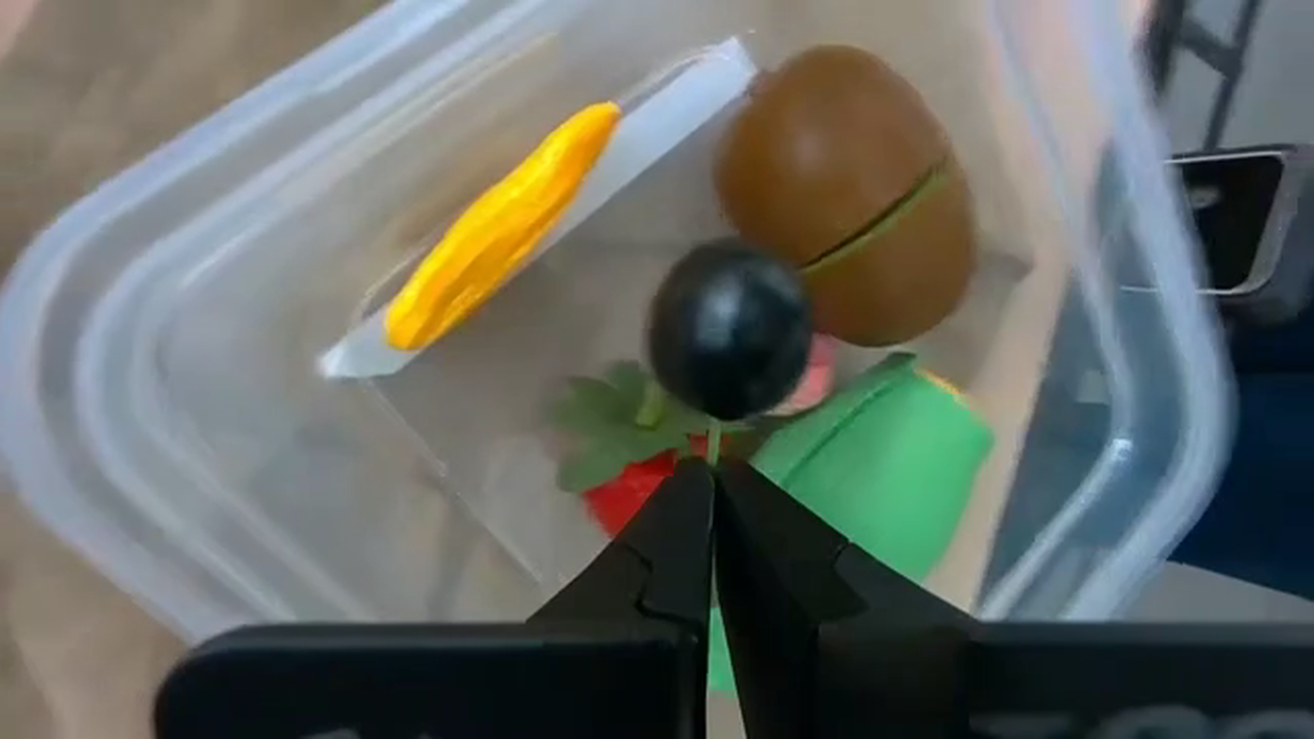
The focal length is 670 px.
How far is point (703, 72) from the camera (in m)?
0.156
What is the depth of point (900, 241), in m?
0.137
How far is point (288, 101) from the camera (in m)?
0.071
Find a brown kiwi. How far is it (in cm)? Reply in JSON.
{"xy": [842, 185], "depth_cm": 13.3}
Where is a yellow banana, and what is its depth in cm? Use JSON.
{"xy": [504, 224], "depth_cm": 13.3}
